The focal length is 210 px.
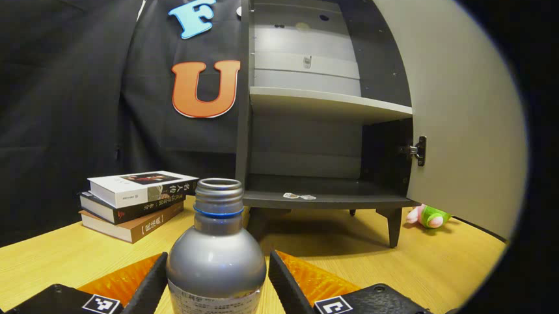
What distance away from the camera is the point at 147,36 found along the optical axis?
0.699 meters

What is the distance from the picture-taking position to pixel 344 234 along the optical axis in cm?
47.9

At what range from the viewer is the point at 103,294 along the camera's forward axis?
5.3 centimetres

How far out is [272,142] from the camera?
1.923ft

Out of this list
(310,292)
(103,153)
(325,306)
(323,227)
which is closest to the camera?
(325,306)

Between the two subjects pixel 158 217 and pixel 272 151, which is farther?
pixel 272 151

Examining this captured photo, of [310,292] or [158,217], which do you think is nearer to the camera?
[310,292]

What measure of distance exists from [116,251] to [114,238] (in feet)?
0.193

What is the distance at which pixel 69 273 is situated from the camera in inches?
5.29

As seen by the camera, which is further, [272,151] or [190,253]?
[272,151]

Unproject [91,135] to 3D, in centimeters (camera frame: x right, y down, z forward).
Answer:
(-67.8, -10.3, 53.0)

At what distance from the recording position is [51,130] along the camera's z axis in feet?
1.181

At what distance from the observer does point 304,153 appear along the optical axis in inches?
23.52

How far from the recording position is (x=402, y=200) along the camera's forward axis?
1.168 ft

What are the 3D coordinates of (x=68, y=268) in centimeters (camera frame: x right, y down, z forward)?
(-30.3, 20.0, 14.1)

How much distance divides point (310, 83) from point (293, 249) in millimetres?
512

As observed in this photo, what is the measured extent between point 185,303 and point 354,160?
60.5 centimetres

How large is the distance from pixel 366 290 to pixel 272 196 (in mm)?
284

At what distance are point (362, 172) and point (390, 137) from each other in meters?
0.174

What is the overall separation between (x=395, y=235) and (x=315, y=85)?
505mm

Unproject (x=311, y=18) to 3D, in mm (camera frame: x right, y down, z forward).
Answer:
(163, -576, 610)

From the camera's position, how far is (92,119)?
0.529 m

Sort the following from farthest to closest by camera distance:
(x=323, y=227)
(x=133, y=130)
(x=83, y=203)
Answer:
(x=133, y=130)
(x=323, y=227)
(x=83, y=203)
